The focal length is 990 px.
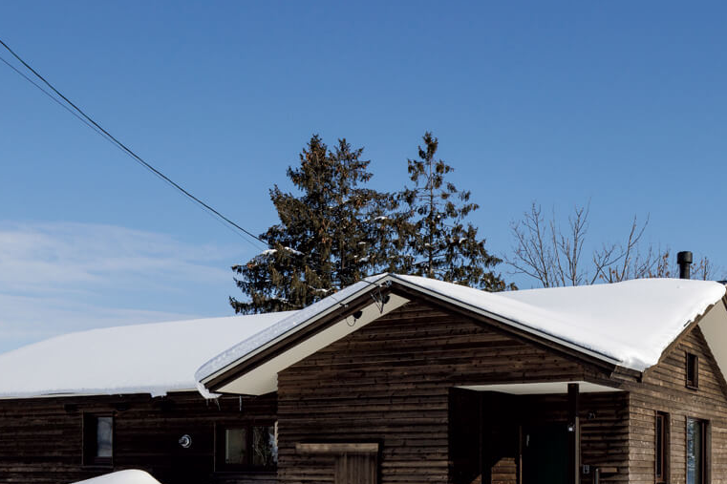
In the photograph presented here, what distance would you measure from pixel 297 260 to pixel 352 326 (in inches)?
894

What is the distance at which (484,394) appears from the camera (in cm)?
1581

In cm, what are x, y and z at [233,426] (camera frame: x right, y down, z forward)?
(-249, 358, 1940)

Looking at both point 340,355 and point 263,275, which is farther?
point 263,275

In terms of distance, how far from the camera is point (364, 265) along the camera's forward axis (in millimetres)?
38694

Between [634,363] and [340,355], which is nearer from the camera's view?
[634,363]

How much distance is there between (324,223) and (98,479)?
21678 mm

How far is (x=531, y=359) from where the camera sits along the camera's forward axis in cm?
1419

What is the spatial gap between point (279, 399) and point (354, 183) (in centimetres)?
2438

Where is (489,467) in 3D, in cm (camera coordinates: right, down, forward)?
(203, 364, 1573)

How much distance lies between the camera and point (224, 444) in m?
19.5

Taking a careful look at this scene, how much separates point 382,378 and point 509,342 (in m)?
2.23

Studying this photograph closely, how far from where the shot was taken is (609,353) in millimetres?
12856

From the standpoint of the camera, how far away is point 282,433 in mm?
16418

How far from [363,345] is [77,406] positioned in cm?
817

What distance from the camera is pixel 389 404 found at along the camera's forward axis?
15373mm

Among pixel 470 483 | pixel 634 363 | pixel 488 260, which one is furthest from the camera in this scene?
pixel 488 260

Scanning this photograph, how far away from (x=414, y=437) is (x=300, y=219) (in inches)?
979

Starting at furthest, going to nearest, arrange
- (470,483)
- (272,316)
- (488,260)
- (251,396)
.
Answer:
(488,260), (272,316), (251,396), (470,483)

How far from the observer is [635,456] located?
1476 cm

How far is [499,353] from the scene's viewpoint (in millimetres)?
14467

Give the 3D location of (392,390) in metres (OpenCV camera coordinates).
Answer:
(0.45, 2.32, 15.37)

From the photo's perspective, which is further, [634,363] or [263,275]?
[263,275]
